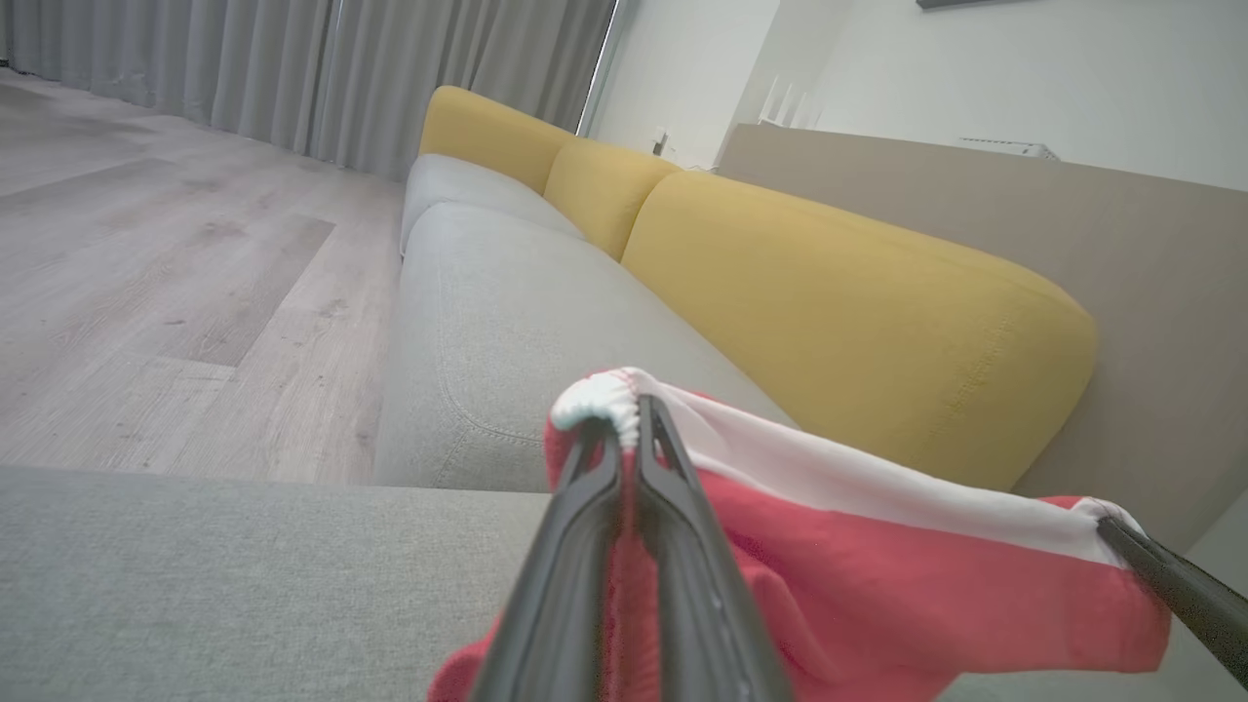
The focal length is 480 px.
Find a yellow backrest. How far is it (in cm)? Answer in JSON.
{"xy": [916, 347], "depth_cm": 64.7}
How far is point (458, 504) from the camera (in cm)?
29.7
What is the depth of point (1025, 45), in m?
1.11
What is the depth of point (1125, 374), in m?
0.67
